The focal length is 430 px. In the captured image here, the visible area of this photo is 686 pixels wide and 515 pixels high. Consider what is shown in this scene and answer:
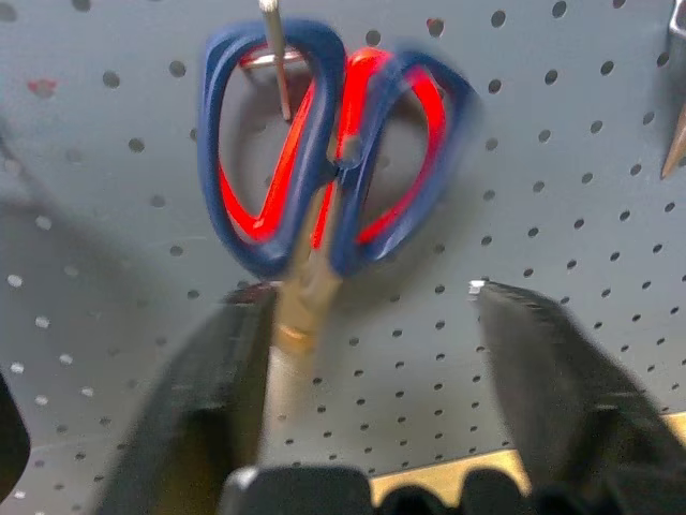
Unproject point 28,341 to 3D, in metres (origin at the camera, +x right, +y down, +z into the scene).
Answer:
(-0.151, 0.039, 0.198)

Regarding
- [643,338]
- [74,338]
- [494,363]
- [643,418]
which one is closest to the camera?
[643,418]

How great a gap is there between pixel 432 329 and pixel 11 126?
0.210 metres

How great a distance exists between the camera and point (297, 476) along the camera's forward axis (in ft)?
0.185

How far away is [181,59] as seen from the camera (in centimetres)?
14.8

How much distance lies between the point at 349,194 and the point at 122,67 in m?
0.092

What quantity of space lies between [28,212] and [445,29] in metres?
0.179

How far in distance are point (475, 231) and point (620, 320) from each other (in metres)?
0.127

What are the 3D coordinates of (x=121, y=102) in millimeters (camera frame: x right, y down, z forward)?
(-81, -57, 152)

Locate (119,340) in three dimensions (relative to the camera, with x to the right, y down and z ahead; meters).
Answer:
(-0.111, 0.040, 0.207)

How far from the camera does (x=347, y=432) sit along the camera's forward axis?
0.909 feet

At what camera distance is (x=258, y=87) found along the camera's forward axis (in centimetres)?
15.4

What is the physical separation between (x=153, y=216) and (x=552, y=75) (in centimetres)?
17.5

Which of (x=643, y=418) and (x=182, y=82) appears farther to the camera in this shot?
(x=182, y=82)

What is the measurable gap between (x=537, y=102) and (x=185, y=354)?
0.172 metres

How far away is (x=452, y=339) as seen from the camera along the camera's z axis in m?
0.244

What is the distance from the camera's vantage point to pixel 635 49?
172 millimetres

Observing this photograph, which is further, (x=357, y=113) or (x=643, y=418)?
(x=357, y=113)

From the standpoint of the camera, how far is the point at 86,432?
9.30 inches

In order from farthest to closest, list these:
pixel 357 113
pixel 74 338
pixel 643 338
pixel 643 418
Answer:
pixel 643 338 → pixel 74 338 → pixel 357 113 → pixel 643 418

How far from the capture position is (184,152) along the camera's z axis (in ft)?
0.535

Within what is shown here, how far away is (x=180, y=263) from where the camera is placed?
0.188 metres

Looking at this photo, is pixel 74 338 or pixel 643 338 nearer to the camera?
pixel 74 338
